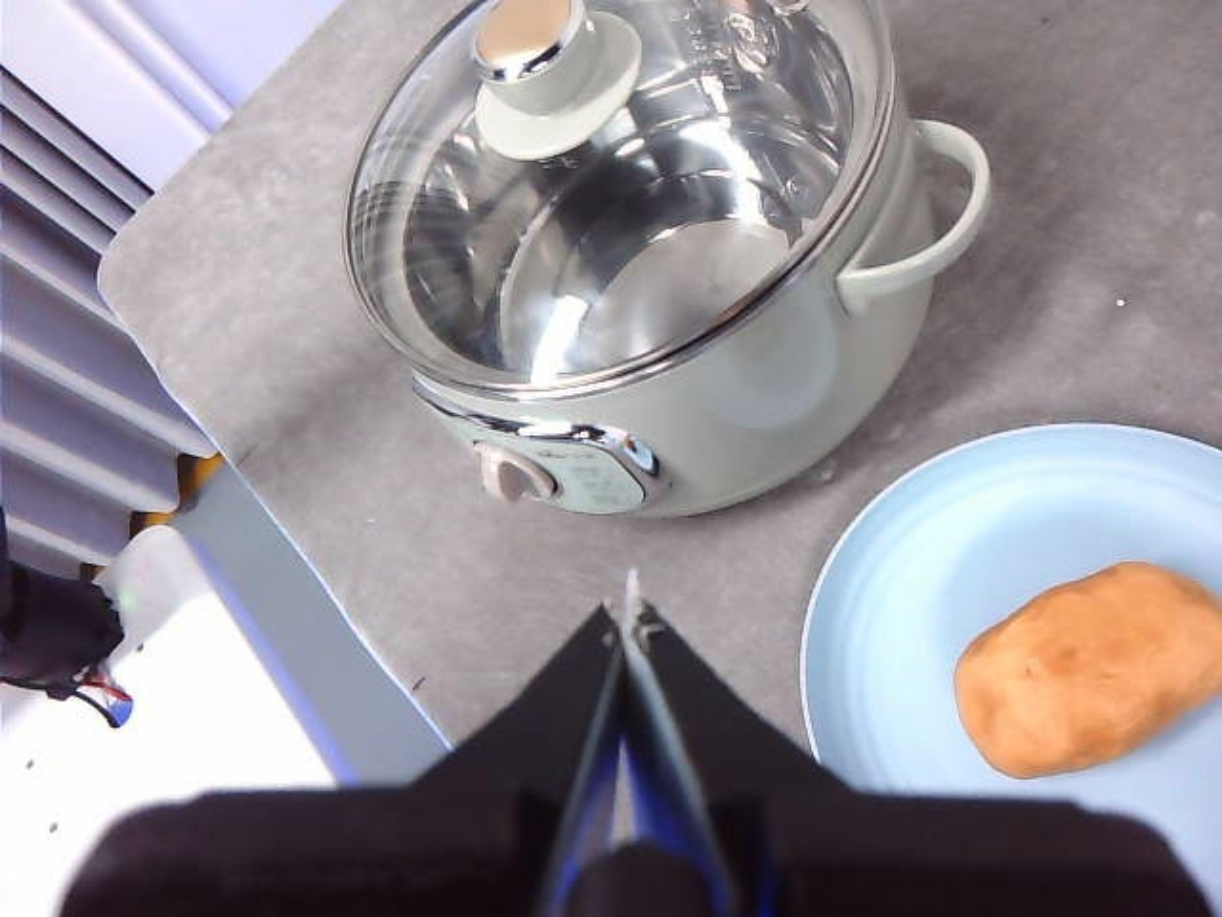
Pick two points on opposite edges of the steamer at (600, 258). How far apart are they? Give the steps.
Actual size ≈ 24.9 cm
Opposite edges: (344, 258), (955, 258)
Apparent size = 955 − 344 = 611 px
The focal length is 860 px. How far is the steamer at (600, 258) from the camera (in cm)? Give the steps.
Distance from the camera = focal length × actual size / apparent size = 860 × 24.9 / 611 = 35.0 cm
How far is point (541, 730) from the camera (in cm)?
8.9
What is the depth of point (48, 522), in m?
1.467
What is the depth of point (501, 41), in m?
0.304
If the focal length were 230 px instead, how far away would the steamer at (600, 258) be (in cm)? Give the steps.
Distance from the camera = focal length × actual size / apparent size = 230 × 24.9 / 611 = 9.4 cm
